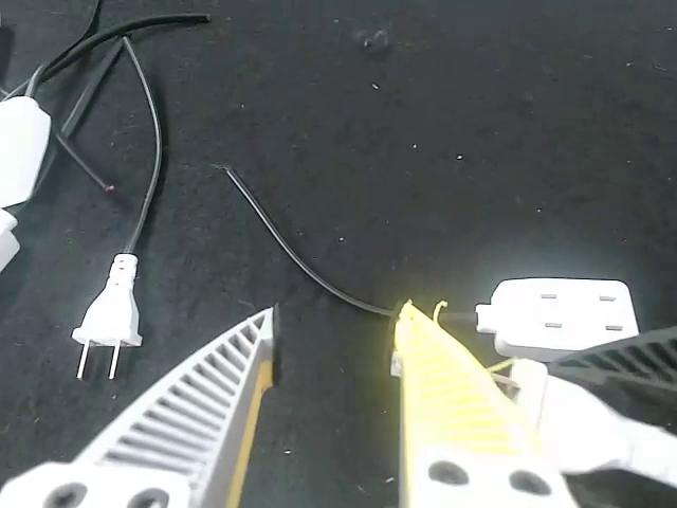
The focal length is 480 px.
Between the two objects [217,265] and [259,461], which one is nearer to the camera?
[259,461]

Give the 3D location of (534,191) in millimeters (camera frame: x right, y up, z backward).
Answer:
(102, 27, -235)

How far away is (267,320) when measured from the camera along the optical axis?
0.381ft

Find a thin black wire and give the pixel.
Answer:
[287, 249]

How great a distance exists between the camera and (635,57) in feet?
0.91

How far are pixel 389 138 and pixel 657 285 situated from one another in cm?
14.0

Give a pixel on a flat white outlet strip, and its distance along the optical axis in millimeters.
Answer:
[556, 315], 186 millimeters

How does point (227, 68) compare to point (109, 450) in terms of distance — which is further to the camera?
point (227, 68)

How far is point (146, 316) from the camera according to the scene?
0.21m

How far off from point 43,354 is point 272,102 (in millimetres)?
164

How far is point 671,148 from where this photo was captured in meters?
0.25

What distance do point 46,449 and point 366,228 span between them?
0.16 meters

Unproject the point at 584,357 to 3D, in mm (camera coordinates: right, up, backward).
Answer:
(61, -26, -115)

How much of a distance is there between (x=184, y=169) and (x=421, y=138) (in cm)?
12.3

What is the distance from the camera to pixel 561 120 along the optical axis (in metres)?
0.26

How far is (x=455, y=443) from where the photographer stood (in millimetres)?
80

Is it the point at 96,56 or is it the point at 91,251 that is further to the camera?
the point at 96,56

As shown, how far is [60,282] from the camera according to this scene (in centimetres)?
21.4

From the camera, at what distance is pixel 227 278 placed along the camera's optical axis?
21.4 centimetres
